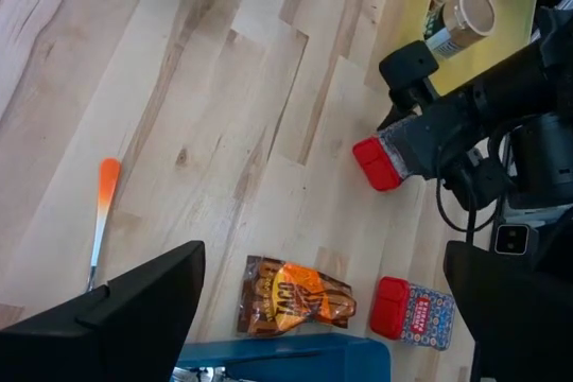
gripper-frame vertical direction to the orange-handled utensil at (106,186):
Down
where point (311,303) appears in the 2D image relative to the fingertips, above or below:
Below
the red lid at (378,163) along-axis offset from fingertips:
11.3 in
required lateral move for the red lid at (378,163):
Right
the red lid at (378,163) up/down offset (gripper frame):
1.8 in down
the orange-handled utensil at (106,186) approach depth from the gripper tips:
7.5 in
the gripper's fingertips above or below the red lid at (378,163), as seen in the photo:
Below
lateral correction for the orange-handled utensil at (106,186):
Left
